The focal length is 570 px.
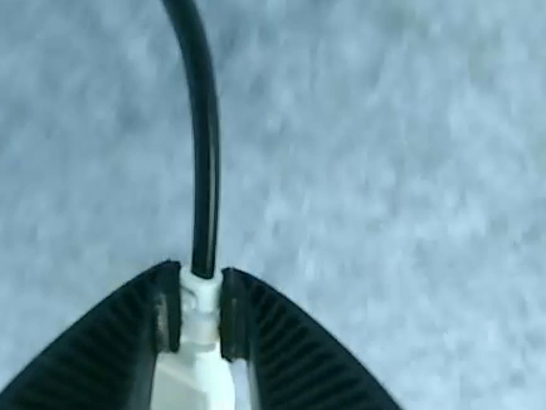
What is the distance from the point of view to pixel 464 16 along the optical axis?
0.383ft

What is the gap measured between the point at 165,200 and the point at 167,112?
1.11 inches

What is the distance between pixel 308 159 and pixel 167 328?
54mm

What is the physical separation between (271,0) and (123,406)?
0.080m

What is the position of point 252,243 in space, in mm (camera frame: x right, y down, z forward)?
(-6, 11, 161)

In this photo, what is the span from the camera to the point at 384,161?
0.142m

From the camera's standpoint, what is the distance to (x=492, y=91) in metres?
0.129

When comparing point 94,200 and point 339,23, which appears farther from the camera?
point 94,200

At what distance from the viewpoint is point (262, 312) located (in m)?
0.115

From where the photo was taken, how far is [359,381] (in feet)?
0.311

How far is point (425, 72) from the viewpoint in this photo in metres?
0.125

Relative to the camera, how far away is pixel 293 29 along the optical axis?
11.8cm

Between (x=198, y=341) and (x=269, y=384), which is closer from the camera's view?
(x=269, y=384)

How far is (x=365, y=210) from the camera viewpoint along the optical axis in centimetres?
15.3

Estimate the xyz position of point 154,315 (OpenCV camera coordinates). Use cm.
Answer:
(-2.3, 2.1, 11.0)

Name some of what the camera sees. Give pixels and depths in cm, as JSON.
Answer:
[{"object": "white two-prong plug", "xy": [191, 399], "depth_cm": 12.9}]

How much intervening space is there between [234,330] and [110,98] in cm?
5.9
